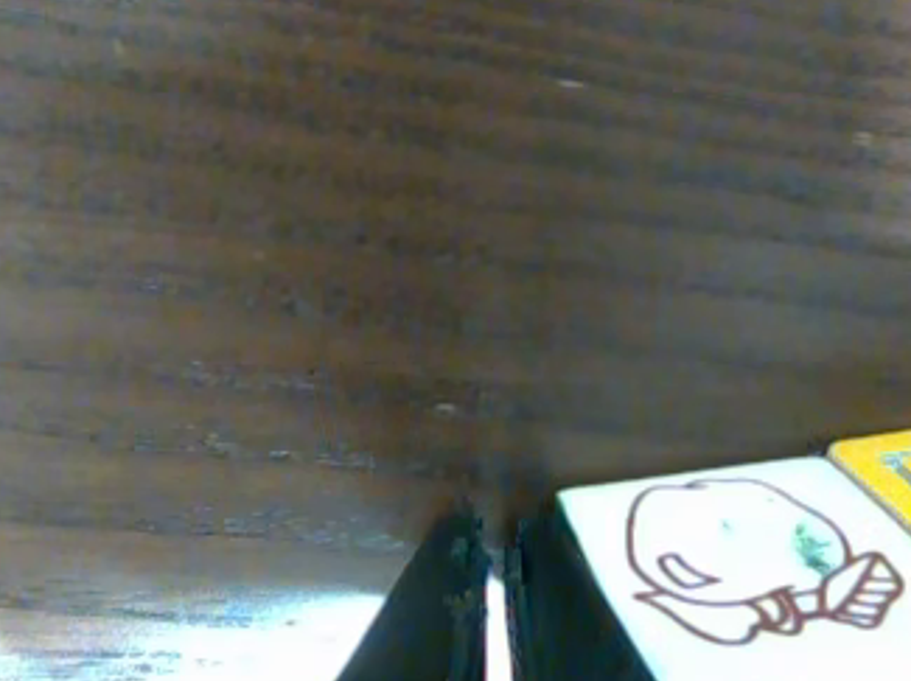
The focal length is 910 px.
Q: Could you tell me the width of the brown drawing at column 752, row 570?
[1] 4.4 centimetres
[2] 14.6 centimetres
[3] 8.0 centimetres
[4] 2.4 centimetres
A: 4
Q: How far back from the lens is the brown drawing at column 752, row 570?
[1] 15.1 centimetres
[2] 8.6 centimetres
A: 2
